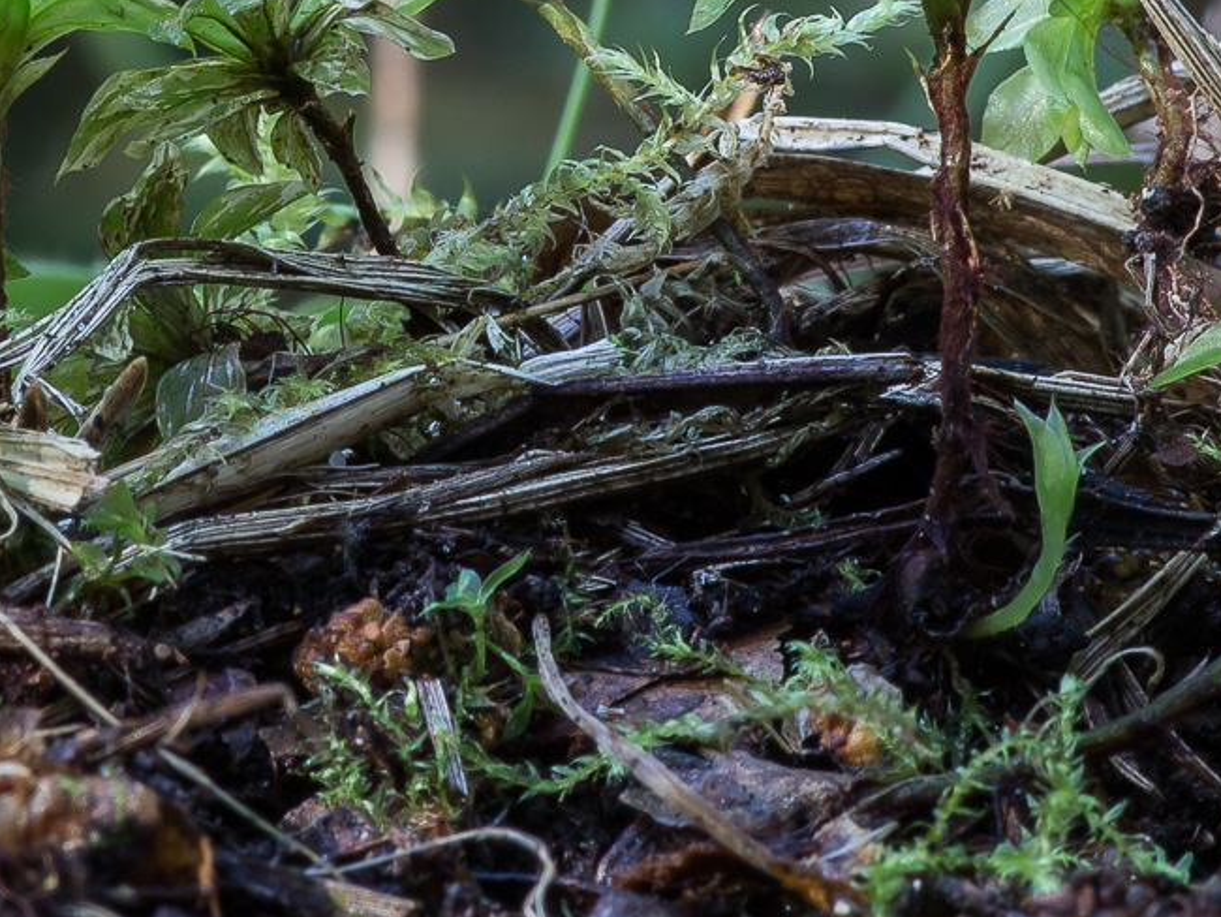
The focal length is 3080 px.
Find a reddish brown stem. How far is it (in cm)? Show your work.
Location: (957, 282)
Opposite edges: (945, 542), (957, 25)
Span in pixels = √((957 - 945)² + (542 - 25)²) = 517 px
Physical span ≈ 1.2 cm
Depth = focal length × physical span / span in pixels = 3080 × 1.2 / 517 = 7.1 cm
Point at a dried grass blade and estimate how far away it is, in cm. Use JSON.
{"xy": [677, 788], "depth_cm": 6.6}
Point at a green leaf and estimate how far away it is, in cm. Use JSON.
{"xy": [1054, 515], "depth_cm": 6.8}
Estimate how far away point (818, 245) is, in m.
0.081
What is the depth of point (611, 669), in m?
0.071
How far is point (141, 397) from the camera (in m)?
0.076
